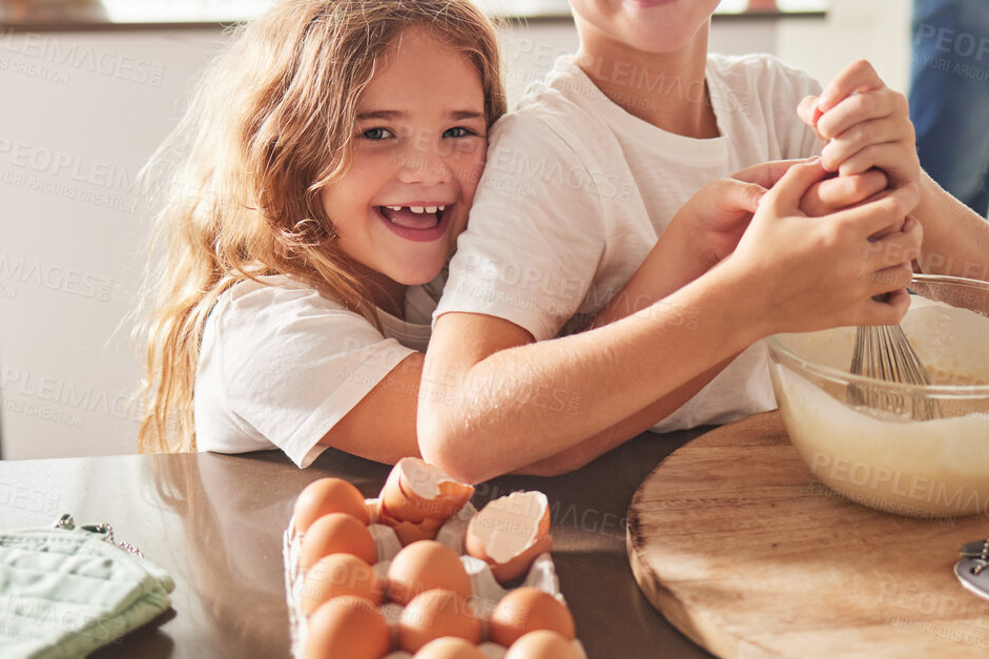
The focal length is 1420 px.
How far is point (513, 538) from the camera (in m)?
0.814
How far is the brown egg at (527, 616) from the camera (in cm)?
71.8
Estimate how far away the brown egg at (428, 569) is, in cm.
74.8
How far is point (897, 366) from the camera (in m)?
0.994
